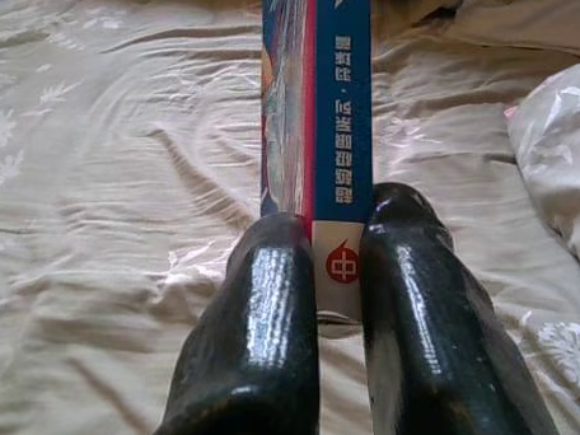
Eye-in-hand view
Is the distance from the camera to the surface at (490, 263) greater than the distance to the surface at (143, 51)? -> No
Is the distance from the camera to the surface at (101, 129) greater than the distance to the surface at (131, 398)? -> Yes
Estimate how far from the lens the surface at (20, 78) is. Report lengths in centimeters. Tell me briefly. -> Roughly 79.8 centimeters from the viewpoint.
